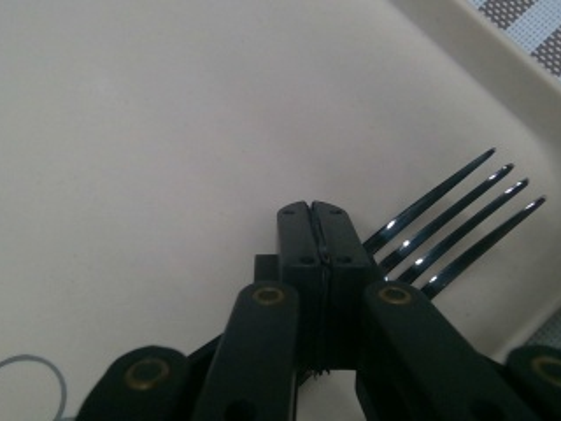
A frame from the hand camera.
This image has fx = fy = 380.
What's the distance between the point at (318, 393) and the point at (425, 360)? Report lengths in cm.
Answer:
5.1
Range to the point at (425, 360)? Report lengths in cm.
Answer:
5.4
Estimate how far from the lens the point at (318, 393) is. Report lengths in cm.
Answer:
9.7
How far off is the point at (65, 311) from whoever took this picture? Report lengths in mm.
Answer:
114
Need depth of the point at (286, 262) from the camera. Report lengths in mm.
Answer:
76
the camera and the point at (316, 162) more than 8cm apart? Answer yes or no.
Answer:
Yes
